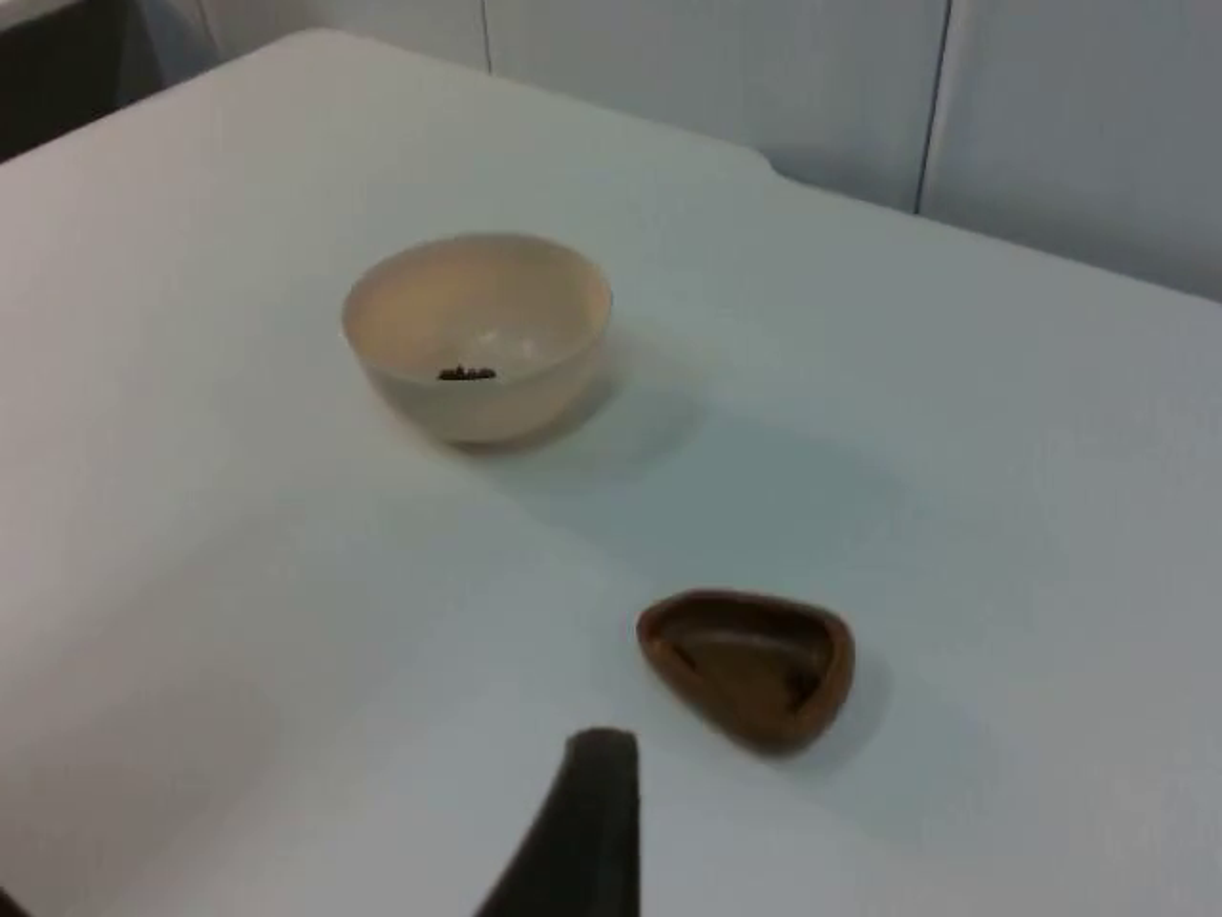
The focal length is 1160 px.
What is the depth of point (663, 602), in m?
0.522
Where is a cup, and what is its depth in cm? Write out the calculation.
Location: (747, 665)
Opposite edges: (639, 648), (849, 690)
Span in pixels = √((849 − 639)² + (690 − 648)²) = 214 px
Real span ≈ 9.1 cm
Depth = focal length × real span ÷ span in pixels = 1160 × 9.1 ÷ 214 = 49.3 cm
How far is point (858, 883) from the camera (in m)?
0.437
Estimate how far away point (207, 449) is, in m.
0.640
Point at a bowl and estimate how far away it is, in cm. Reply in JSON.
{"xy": [478, 333], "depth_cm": 68.4}
